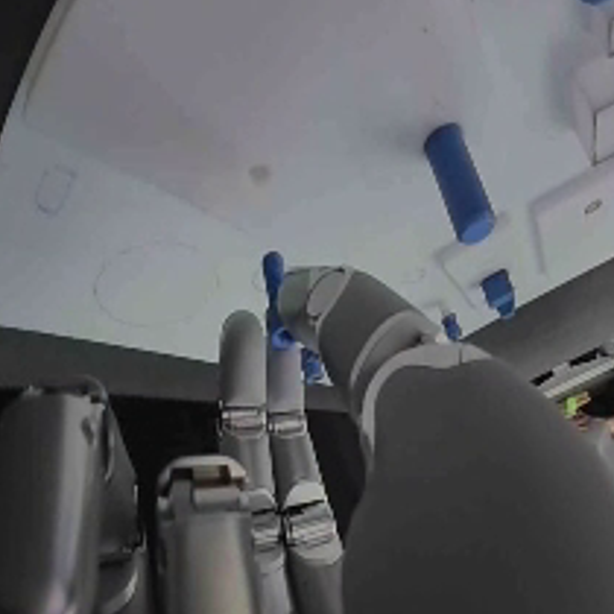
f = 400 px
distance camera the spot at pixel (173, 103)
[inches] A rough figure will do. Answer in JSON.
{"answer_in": 5}
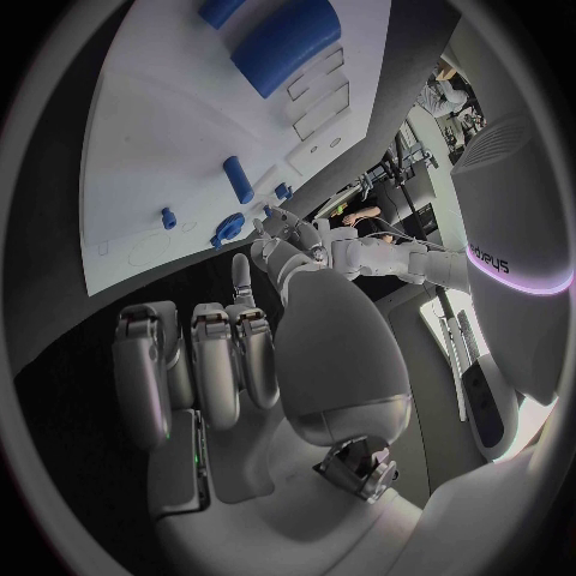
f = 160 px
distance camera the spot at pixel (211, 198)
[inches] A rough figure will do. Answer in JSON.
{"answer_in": 7}
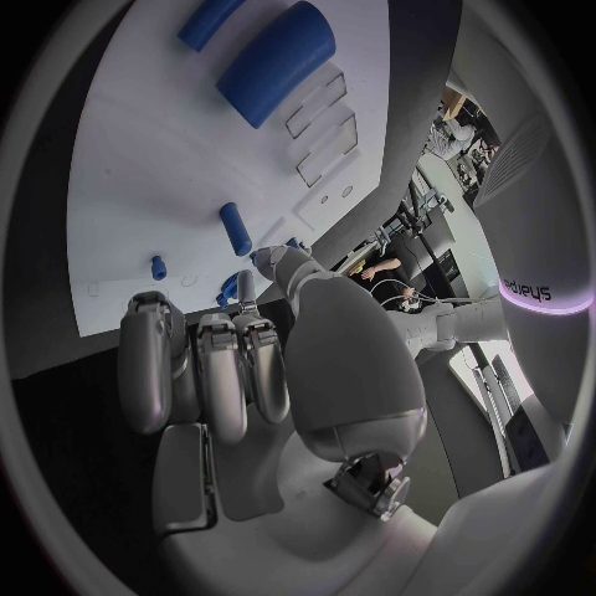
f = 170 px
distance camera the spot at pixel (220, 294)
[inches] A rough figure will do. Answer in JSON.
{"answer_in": 11}
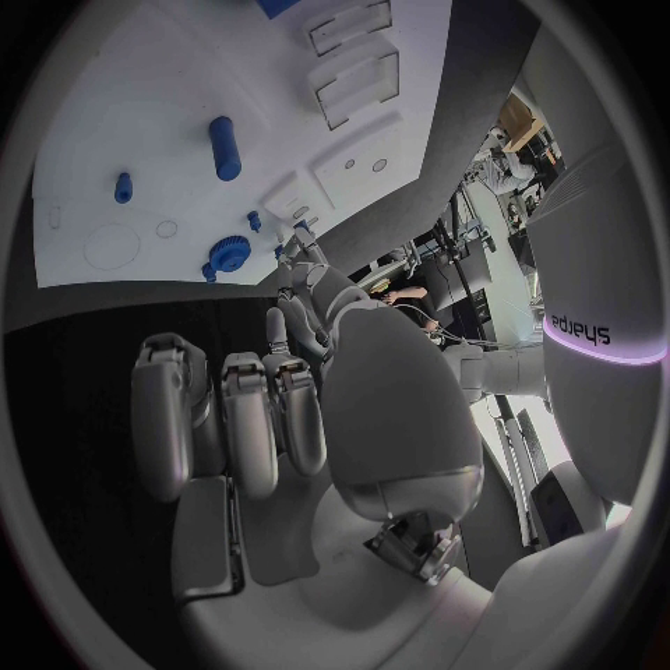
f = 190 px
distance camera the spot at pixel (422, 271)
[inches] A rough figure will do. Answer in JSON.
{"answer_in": 64}
